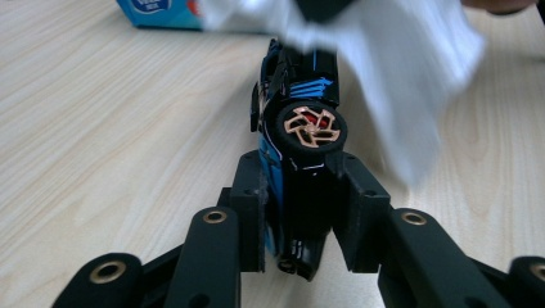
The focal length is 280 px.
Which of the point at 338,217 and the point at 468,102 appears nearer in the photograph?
the point at 338,217

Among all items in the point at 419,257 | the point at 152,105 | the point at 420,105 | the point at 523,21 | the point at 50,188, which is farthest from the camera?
the point at 523,21

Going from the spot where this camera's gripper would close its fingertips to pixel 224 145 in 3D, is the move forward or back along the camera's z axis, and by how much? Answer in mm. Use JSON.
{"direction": "forward", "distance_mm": 51}

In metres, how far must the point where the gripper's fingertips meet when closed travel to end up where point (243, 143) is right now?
0.060

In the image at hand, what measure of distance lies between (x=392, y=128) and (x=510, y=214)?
3.00 inches

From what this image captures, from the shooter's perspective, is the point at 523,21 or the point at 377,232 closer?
the point at 377,232

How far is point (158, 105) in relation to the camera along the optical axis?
0.186 metres

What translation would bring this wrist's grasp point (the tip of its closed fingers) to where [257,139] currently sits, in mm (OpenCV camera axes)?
(-18, -16, 54)

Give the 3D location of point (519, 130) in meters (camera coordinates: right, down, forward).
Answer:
(0.155, -0.015, 0.173)

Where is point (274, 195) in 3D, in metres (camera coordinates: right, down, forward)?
(0.001, 0.012, 0.079)

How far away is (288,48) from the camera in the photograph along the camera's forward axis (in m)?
0.099

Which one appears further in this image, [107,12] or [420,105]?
[107,12]

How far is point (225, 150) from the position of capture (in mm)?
162

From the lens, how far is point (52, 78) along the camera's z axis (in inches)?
8.01

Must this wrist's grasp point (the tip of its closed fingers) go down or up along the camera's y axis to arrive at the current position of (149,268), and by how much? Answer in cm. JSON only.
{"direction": "down", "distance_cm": 1.8}

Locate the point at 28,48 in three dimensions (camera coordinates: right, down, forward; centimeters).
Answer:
(-20.2, -8.8, 22.9)

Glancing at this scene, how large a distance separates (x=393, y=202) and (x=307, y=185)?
8.6 cm

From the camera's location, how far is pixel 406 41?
110mm

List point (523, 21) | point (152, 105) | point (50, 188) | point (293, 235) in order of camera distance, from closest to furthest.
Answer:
point (293, 235) → point (50, 188) → point (152, 105) → point (523, 21)

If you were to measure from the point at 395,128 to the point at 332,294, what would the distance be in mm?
77

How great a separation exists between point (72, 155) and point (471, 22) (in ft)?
1.117

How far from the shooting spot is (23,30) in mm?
247

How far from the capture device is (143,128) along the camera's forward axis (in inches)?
6.78

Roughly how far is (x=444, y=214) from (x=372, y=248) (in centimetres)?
8.5

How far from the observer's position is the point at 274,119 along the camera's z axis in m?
0.081

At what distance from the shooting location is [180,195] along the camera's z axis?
143 mm
